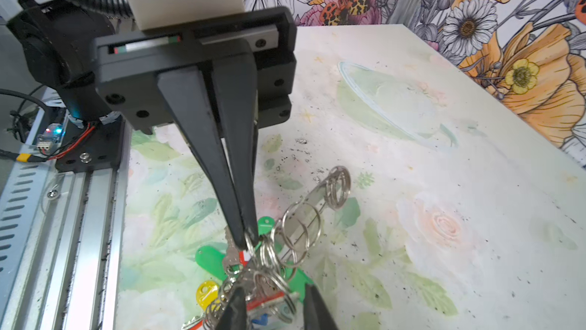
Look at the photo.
Operator: In this image, should the gripper shift left or right to widen the gap between itself and the green plastic tag located at column 208, row 256?
Robot: Right.
Operator: Is the yellow plastic tag located at column 206, row 291 over to the left of my hand? (Y/N)
Robot: Y.
